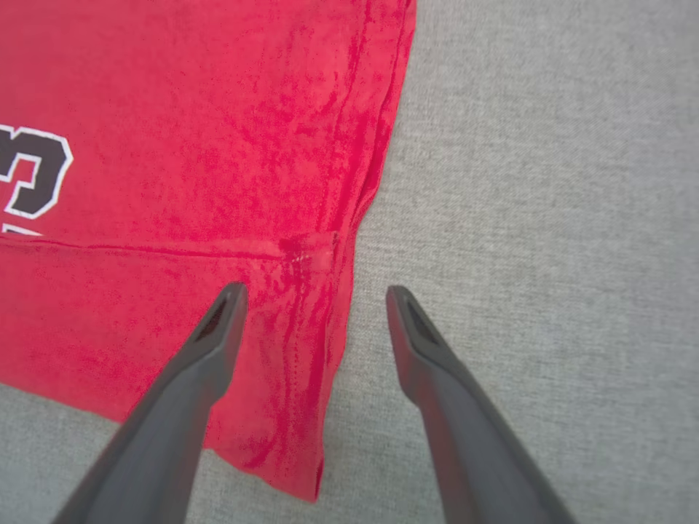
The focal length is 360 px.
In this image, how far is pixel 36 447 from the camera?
0.142 meters

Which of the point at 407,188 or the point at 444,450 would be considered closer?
the point at 444,450

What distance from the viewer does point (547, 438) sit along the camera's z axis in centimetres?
13.4

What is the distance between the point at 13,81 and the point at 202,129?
0.432 ft

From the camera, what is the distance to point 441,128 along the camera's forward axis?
0.160 metres

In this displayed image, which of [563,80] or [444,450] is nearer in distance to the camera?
[444,450]

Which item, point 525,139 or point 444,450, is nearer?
point 444,450

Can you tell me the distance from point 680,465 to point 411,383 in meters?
0.116

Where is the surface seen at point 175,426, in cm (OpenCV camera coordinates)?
(-3.2, 3.1, 6.3)

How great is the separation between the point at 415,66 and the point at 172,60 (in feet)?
0.398

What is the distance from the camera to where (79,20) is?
18.6 centimetres

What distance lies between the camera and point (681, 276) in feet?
0.474

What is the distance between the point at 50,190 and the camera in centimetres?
15.7

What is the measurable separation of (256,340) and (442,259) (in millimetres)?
80

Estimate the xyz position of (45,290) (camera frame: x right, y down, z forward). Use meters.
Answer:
(-0.143, 0.013, 0.150)

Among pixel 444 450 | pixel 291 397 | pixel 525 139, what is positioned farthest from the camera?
pixel 525 139

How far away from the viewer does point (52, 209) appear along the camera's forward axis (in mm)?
155

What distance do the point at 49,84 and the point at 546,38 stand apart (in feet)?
0.839

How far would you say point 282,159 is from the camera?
0.156 m

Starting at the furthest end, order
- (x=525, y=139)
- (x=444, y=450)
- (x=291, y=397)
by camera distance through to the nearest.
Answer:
(x=525, y=139) > (x=291, y=397) > (x=444, y=450)

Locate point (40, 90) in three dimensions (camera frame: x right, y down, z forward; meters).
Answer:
(-0.172, -0.096, 0.174)

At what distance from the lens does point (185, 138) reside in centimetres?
16.0

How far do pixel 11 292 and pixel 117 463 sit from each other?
0.529 ft
